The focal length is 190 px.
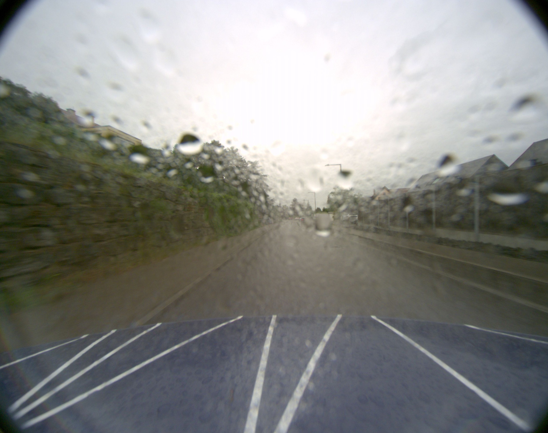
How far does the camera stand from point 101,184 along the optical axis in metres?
5.67

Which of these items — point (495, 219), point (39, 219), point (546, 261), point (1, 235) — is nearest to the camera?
point (1, 235)

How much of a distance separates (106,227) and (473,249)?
42.3ft

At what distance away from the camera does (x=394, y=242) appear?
10484 mm

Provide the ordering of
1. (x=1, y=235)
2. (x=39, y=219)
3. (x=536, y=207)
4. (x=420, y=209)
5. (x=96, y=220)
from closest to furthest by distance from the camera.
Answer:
(x=1, y=235)
(x=39, y=219)
(x=96, y=220)
(x=536, y=207)
(x=420, y=209)

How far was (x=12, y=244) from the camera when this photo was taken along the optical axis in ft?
11.2

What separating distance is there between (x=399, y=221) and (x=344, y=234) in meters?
4.06

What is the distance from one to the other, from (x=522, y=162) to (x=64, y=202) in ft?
120

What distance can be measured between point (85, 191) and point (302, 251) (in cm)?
768

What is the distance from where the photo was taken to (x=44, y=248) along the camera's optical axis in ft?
12.8

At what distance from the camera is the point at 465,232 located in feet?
29.6

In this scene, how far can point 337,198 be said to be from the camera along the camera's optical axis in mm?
57225

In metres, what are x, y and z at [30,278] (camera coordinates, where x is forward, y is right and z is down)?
(3.55, -4.52, 1.09)

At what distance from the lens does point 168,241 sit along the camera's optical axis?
7649 millimetres

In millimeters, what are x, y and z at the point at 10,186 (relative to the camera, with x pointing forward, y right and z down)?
(3756, -5158, -625)

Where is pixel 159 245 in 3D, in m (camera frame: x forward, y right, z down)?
(7.21, -4.32, 1.01)

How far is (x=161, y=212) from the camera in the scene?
7.20 m

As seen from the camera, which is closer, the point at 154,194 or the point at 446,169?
the point at 154,194

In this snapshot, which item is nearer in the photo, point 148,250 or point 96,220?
point 96,220

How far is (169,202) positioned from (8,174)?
516 cm

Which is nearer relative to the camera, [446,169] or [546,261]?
[546,261]

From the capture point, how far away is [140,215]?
6263mm

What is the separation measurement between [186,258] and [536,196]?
1255 cm
